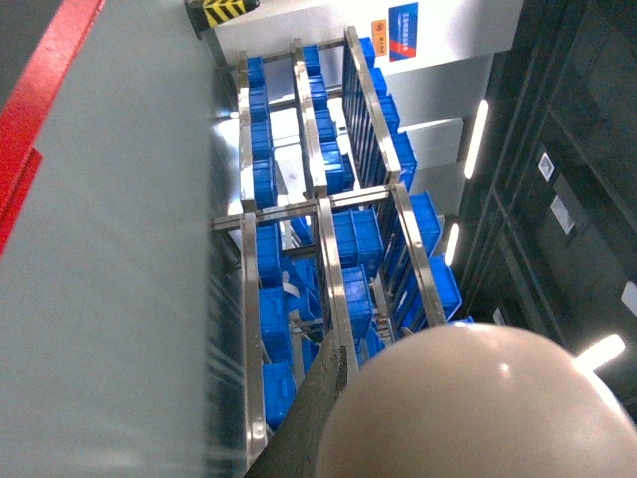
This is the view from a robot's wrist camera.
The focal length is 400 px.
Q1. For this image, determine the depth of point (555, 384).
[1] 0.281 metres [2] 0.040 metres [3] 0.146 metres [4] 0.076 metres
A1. 4

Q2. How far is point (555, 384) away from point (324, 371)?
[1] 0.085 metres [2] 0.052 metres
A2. 2

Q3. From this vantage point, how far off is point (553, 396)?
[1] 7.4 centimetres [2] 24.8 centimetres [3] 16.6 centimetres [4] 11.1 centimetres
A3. 1

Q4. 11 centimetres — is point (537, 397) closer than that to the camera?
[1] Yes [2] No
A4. 1

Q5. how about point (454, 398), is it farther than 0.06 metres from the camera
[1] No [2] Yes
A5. 2

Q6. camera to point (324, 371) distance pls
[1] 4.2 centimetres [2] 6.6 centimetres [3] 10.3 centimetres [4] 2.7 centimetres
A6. 3

